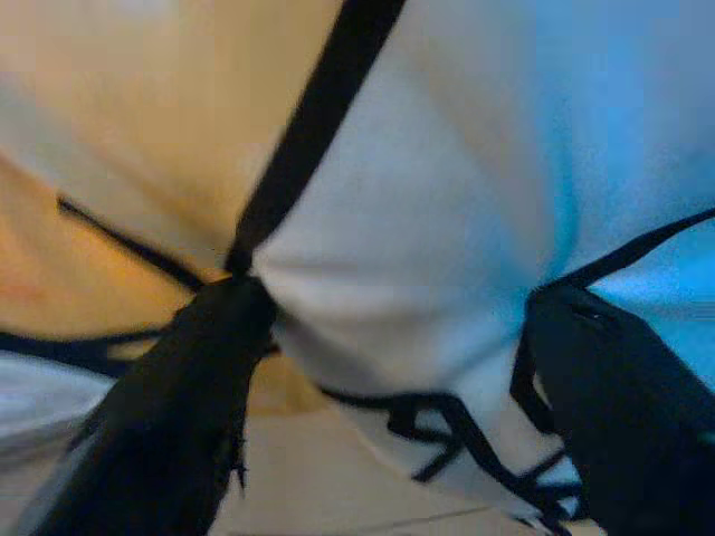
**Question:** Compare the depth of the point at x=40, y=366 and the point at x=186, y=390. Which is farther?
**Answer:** point at x=40, y=366

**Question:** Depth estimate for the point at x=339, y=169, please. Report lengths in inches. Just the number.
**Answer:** 3.0

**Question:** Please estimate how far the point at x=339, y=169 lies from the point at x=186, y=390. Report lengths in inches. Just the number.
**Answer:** 1.6

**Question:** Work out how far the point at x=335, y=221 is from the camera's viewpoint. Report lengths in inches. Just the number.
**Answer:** 3.2

